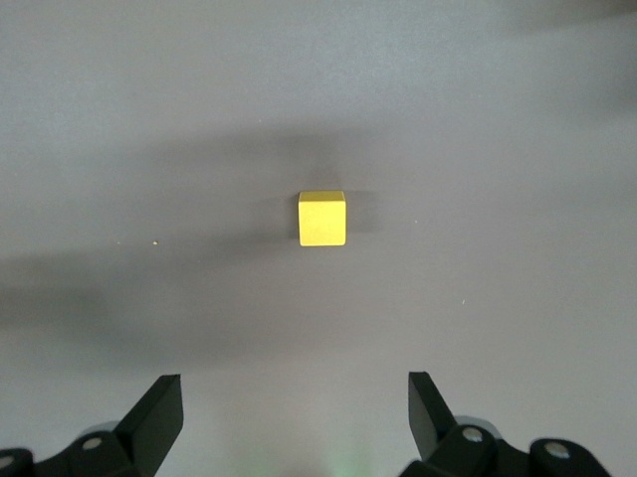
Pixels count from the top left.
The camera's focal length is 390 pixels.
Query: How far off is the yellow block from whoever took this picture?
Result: 408 millimeters.
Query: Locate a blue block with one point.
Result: Not in this picture.
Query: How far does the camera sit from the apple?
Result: No apple visible.
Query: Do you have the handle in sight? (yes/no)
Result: No.
